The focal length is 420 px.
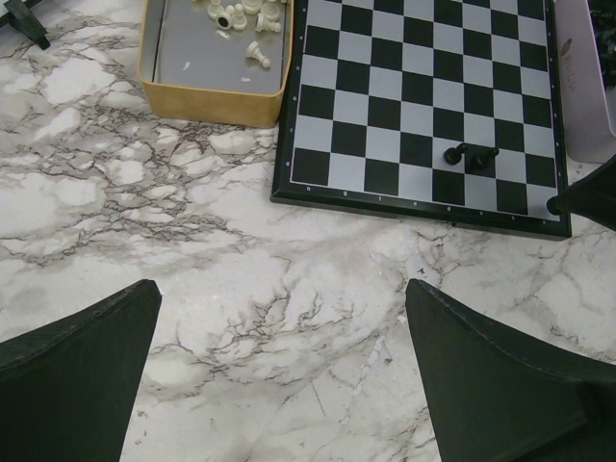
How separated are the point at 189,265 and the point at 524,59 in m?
0.39

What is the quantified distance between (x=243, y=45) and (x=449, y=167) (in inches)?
8.80

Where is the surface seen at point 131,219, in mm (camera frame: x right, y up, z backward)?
(-145, 9, -339)

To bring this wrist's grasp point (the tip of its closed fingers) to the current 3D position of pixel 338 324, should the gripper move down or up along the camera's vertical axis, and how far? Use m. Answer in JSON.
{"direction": "down", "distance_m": 0.058}

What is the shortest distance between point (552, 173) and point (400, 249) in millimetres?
171

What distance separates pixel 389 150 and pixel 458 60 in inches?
5.08

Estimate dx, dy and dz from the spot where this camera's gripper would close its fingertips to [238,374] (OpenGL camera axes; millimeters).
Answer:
(-45, -92, -176)

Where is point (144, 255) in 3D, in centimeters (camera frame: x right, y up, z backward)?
(-13.2, -2.0, -33.4)

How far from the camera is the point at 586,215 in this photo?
338 millimetres

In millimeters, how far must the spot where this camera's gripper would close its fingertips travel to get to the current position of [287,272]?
203

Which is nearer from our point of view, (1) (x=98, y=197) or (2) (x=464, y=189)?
(1) (x=98, y=197)

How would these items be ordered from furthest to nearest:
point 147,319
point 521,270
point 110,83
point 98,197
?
point 521,270 → point 110,83 → point 98,197 → point 147,319

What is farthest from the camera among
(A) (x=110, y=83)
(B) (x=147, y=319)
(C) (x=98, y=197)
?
(A) (x=110, y=83)

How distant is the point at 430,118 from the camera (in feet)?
1.29

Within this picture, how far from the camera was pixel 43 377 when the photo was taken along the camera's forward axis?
0.263 feet

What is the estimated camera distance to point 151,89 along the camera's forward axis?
0.33 meters

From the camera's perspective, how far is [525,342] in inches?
3.57

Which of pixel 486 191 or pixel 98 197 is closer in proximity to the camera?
pixel 98 197

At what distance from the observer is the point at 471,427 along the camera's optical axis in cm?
9.5

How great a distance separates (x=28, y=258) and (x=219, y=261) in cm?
14.7

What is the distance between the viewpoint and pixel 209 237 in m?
0.35

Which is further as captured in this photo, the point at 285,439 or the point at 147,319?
the point at 285,439

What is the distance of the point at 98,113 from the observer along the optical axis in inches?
14.03

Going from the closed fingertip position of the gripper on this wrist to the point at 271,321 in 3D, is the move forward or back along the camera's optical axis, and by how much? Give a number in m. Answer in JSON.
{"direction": "forward", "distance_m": 0.190}

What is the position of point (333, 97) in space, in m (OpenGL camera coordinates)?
(0.023, 0.121, -0.380)

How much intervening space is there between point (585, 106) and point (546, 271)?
17.0cm

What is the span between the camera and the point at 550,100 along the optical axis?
0.42 metres
